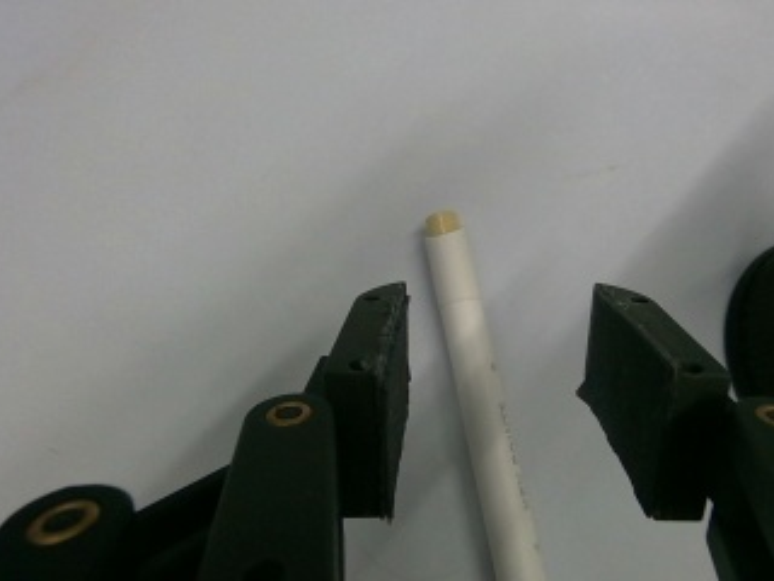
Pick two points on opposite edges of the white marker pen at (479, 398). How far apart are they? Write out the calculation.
Real size ≈ 1.2 cm
Opposite edges: (459, 403), (501, 393)
Size in pixels = √((501 − 459)² + (403 − 393)²) = 43 px
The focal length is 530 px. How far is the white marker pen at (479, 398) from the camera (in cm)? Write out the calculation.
Depth = focal length × real size / size in pixels = 530 × 1.2 / 43 = 14.8 cm
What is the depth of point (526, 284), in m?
0.167
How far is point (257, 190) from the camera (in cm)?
16.7
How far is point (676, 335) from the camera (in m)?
0.082
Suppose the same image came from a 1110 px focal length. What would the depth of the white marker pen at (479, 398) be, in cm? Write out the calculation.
Depth = focal length × real size / size in pixels = 1110 × 1.2 / 43 = 31.0 cm
